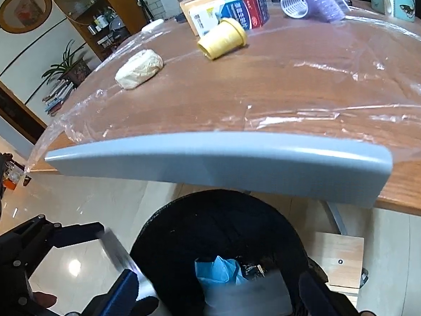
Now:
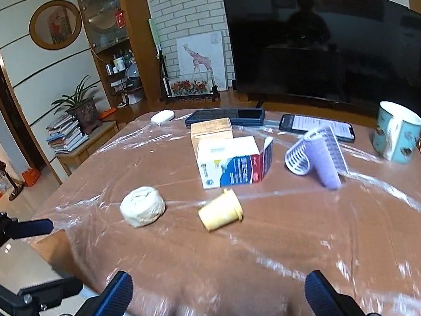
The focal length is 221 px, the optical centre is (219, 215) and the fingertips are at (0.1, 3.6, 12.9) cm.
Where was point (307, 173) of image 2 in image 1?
[308, 15]
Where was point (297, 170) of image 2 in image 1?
[296, 14]
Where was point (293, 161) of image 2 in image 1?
[290, 8]
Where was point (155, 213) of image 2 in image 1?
[153, 66]
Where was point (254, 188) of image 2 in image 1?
[255, 30]
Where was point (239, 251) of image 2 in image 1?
[249, 62]
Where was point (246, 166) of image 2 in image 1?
[241, 11]
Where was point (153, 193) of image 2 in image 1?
[148, 52]
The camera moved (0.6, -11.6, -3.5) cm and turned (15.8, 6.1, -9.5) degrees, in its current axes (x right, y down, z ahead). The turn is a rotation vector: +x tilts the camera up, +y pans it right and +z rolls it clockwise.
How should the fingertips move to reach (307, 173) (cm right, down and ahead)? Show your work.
Same point in image 1: (308, 15)
Lens distortion: too large to triangulate
Depth by eye: about 28.6 cm
Right of the camera: about 12.1 cm
Down from the camera: about -5.8 cm
From the fingertips = (right, down, depth) - fingertips = (12.1, -5.8, 28.6) - (0.1, 3.6, 12.9) = (12.0, -9.4, 15.7) cm
Is that point where the fingertips would close? no
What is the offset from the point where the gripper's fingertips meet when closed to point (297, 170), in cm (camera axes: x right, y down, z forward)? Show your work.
Same point in image 1: (296, 14)
Lens distortion: too large to triangulate
Depth by eye: about 28.8 cm
Right of the camera: about 10.7 cm
Down from the camera: about -6.2 cm
From the fingertips = (right, down, depth) - fingertips = (10.7, -6.2, 28.8) - (0.1, 3.6, 12.9) = (10.6, -9.8, 15.9) cm
Is that point where the fingertips would close? no
